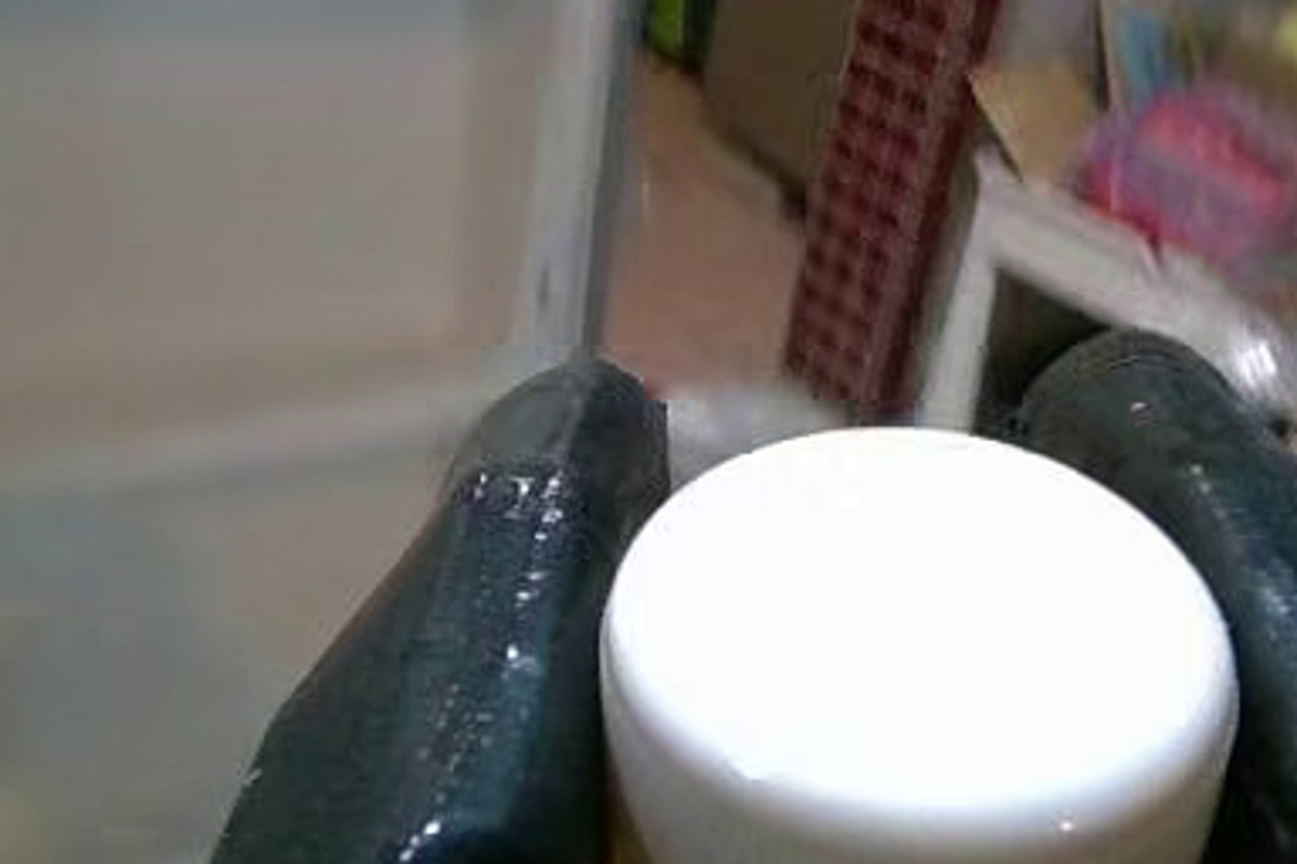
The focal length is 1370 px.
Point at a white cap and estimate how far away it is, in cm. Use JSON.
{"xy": [922, 682], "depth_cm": 6.1}
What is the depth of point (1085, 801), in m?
0.06
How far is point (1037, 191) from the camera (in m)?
1.44
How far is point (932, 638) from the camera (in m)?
0.06
